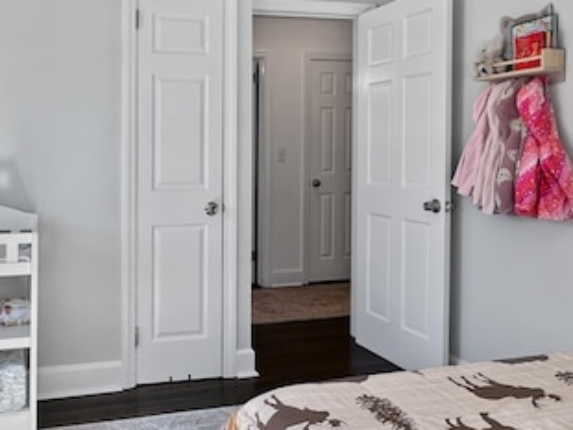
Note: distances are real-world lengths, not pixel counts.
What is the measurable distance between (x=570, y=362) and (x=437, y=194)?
1.65m

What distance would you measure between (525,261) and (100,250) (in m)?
2.00

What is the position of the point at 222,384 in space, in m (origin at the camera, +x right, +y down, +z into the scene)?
(-0.34, 0.90, 3.75)

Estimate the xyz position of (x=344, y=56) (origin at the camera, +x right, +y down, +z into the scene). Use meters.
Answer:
(0.51, -1.47, 7.11)

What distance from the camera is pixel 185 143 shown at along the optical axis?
3.73 m

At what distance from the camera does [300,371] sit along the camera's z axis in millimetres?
4050

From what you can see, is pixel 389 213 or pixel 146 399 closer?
pixel 146 399

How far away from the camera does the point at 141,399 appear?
3.46 metres

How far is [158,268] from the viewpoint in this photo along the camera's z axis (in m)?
3.70

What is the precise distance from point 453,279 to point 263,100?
338 cm

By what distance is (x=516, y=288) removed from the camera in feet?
11.5

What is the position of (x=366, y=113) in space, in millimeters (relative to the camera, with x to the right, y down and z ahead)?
(455, -588, 4466)

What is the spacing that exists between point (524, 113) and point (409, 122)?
798mm

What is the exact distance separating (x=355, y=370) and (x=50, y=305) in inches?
68.5

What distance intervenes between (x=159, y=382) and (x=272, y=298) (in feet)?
8.91

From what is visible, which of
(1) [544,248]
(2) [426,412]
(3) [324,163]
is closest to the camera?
(2) [426,412]

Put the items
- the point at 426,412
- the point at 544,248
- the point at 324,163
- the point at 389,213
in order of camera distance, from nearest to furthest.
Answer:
the point at 426,412 < the point at 544,248 < the point at 389,213 < the point at 324,163

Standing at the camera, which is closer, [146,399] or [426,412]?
[426,412]

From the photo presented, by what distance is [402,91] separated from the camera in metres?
4.11

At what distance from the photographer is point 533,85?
10.8 ft

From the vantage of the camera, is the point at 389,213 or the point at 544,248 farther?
the point at 389,213

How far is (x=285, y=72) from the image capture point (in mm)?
6852

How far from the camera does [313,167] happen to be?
277 inches
